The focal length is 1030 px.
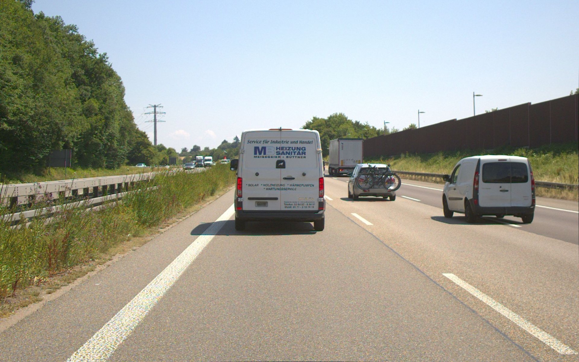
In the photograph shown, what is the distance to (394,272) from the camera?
48.1 feet

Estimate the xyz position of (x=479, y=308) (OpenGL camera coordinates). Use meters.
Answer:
(2.08, -1.41, -11.17)

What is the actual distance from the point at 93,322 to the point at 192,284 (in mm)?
3209

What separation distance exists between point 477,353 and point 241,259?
8.23m

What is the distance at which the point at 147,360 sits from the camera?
8.09 m

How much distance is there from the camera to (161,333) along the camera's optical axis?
9418mm

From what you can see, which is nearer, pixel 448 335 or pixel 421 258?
pixel 448 335

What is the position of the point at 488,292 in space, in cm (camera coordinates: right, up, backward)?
(243, -139, -1253)

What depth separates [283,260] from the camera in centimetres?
1653

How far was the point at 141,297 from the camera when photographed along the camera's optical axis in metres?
11.8

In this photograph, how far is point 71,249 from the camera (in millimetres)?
14994

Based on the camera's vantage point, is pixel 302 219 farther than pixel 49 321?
Yes

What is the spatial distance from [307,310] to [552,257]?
7746mm

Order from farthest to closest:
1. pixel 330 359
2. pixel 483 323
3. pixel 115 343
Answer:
pixel 483 323 → pixel 115 343 → pixel 330 359

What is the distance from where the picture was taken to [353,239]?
2082 centimetres

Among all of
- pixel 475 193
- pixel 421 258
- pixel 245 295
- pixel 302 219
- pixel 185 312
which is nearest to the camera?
pixel 185 312

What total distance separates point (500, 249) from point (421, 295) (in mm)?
6940

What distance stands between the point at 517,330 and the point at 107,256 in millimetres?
8812

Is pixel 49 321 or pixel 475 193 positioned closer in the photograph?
pixel 49 321

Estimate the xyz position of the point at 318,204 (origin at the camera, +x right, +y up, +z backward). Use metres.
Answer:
(0.64, -0.56, -21.27)

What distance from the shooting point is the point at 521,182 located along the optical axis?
25.9 meters

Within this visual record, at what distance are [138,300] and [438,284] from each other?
4.00 metres

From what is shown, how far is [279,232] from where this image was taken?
22.9 metres
